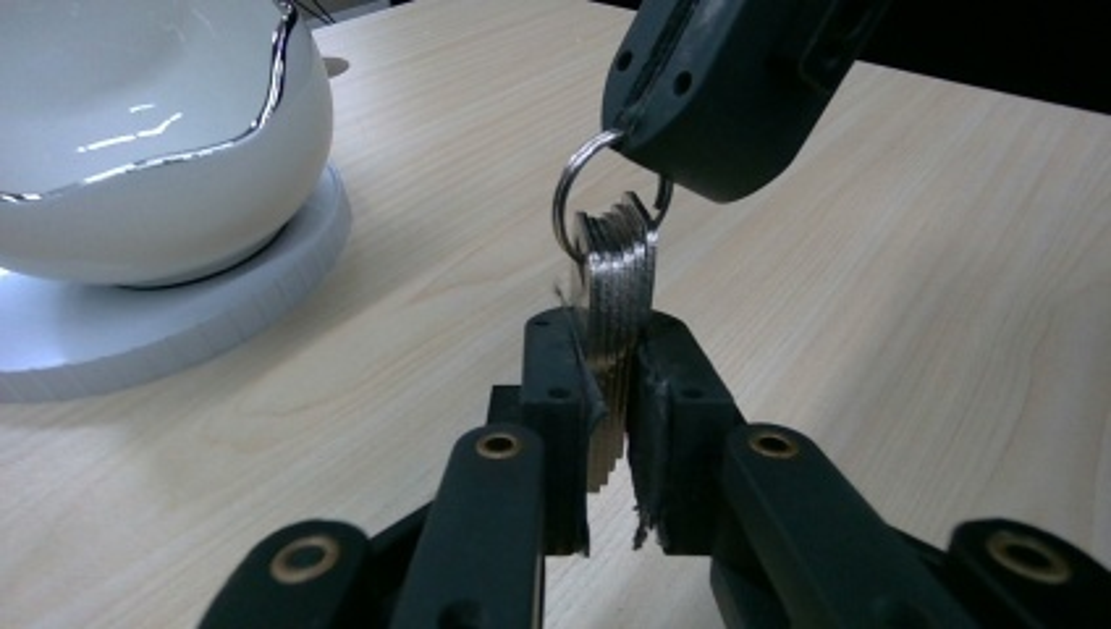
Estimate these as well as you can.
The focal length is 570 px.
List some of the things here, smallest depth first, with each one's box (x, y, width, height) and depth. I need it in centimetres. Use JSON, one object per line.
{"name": "white round coaster", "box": [0, 165, 351, 239], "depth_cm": 18.9}
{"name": "white ceramic bowl", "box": [0, 0, 333, 286], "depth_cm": 22.9}

